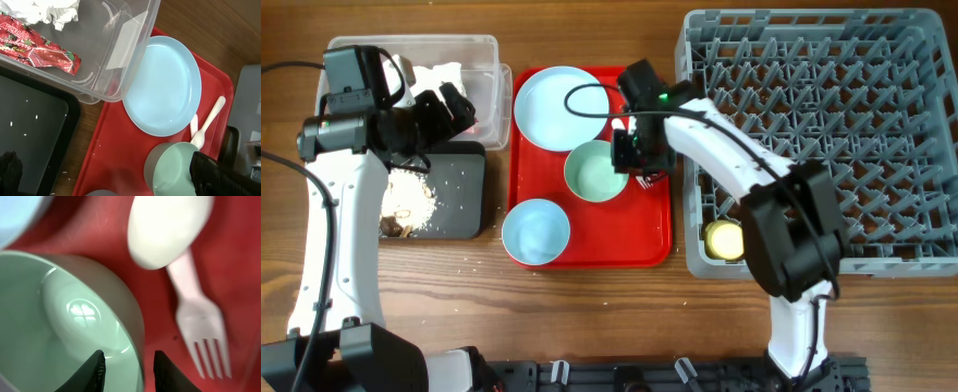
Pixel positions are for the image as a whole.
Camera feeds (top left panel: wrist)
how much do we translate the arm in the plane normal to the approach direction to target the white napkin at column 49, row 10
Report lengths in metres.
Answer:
0.078 m left, then 0.074 m up
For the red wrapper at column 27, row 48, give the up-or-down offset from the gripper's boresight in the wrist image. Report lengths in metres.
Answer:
0.026 m up
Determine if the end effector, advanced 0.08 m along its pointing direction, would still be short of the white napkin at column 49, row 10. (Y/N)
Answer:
Y
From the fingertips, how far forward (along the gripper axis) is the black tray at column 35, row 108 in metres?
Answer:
~0.156 m
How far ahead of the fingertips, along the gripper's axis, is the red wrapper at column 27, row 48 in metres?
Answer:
~0.179 m
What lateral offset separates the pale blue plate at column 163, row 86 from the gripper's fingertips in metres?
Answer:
0.112 m right
